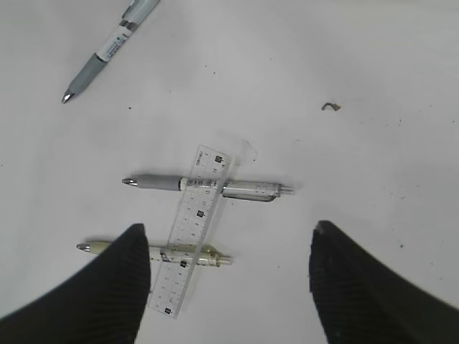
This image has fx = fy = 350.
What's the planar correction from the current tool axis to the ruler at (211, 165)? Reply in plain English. To line the gripper up with the ruler at (211, 165) in its own frame, it should move 0.4 inches left and 2.1 inches down.
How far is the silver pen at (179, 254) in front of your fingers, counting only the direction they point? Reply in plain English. For the fingertips to be even with the silver pen at (179, 254), the arm must advance 5.9 inches.
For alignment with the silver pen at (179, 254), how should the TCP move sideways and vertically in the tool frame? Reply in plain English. To center the silver pen at (179, 254) on the tool axis, the gripper moves 1.6 inches left and 5.2 inches down.
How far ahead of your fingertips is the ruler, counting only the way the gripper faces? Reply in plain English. The axial distance from the jaws to the ruler is 6.6 inches.
